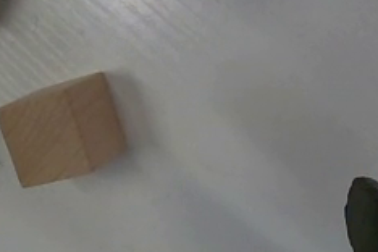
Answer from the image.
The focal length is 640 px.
Teleop here, how wide is the plain block at pixel column 62, row 129 so I can set the jaws (centimetres)? No need to be exact.
Answer: The plain block at pixel column 62, row 129: about 4 centimeters.
what is distance of the plain block at pixel column 62, row 129 to the camera
I need it in centimetres. No need to be exact.
Answer: Estimated at 21 centimeters.
